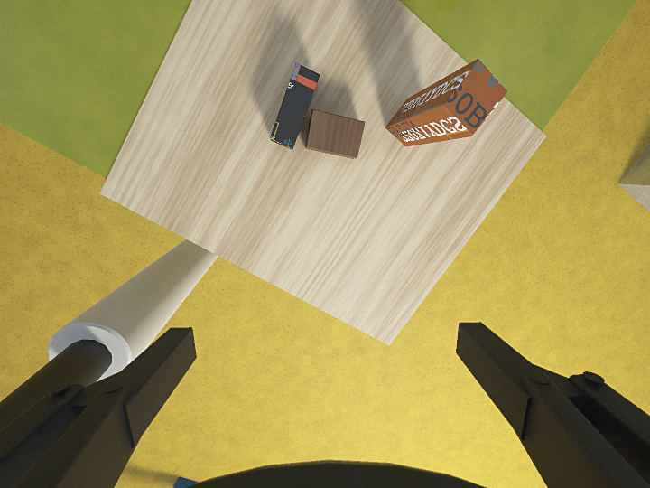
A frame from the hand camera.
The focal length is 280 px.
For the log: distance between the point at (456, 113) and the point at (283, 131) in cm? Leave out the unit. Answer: 15.7
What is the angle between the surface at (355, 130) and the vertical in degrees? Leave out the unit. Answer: 90
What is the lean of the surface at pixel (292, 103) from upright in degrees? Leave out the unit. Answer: 90
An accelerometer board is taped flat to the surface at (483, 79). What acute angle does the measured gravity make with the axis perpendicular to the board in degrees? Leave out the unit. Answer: 0
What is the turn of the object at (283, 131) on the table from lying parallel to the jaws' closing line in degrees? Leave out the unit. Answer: 67
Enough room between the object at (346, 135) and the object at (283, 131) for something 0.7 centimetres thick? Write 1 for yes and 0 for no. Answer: 0
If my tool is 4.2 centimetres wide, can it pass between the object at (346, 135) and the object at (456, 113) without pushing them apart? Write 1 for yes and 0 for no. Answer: 0
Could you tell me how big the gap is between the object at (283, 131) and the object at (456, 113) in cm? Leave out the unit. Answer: 8.8
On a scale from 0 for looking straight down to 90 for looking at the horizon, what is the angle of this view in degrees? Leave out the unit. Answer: 17
